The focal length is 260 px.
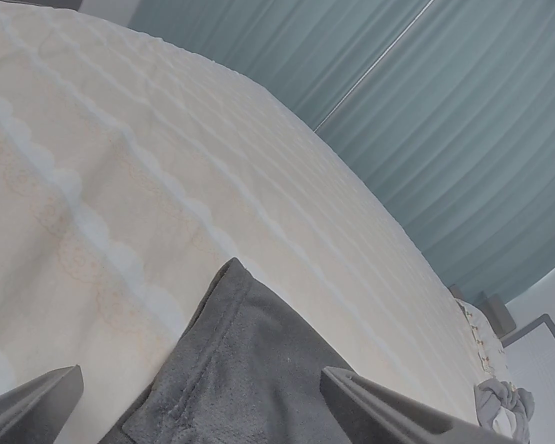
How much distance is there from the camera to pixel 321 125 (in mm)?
1522

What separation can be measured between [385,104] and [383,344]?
1469 millimetres

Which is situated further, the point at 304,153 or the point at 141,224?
the point at 304,153

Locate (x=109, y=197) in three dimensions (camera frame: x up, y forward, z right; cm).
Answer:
(1.6, 12.8, -9.5)

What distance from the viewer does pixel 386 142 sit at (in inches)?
57.89

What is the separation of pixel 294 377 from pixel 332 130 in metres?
1.55

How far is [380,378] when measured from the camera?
0.22 metres

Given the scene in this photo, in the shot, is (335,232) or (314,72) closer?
(335,232)

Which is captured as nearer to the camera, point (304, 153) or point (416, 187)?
point (304, 153)

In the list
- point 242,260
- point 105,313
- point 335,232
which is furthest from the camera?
point 335,232

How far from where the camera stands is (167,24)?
58.31 inches

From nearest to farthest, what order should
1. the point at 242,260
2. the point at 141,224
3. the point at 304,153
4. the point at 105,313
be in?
the point at 105,313
the point at 141,224
the point at 242,260
the point at 304,153

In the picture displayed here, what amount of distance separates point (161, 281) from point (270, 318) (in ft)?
0.20

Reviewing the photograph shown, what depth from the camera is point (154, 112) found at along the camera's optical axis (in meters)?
0.24

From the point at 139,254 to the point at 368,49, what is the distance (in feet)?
5.46

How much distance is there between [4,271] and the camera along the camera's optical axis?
6.2cm

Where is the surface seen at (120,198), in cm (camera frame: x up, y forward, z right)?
(1.6, 13.5, -9.1)

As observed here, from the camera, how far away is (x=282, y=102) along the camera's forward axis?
59.98 inches

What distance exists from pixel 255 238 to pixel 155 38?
22.73 inches

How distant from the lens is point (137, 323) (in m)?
0.10

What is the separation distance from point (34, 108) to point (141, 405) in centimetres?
20.1

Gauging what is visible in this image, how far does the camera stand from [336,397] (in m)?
0.08

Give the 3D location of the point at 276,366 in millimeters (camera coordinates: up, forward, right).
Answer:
(-71, 120, 3)
